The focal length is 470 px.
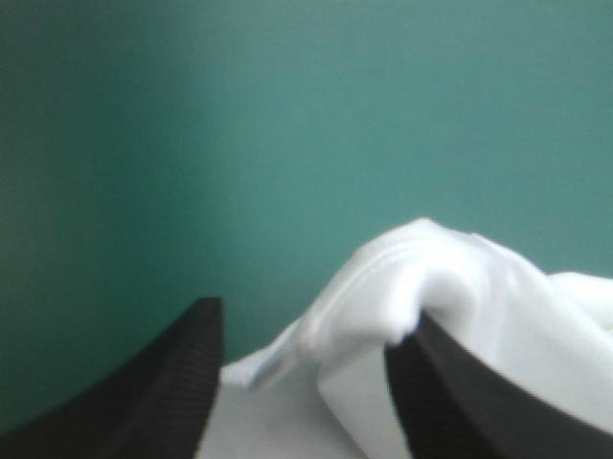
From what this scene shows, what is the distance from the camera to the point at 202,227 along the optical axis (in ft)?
0.654

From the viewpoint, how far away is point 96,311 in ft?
0.605

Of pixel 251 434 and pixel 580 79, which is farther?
pixel 580 79

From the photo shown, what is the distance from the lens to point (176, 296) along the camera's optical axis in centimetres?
18.8

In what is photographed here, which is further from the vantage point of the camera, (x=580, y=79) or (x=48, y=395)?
(x=580, y=79)

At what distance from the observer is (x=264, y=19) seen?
0.778 feet

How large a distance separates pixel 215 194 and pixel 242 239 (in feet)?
0.077

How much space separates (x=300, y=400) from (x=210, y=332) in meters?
0.079

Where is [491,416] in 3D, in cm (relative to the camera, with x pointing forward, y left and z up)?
(6.9, -2.7, -3.0)

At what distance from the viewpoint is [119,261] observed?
0.630 feet

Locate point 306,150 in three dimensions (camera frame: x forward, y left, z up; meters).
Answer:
(0.217, -0.002, 0.025)

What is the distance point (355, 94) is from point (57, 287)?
6.09 inches

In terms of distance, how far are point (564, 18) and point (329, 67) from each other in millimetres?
129

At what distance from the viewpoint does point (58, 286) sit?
0.615 feet

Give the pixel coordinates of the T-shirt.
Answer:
[430, 257]

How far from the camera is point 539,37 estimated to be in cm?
24.6

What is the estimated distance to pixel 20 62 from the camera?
0.221 meters
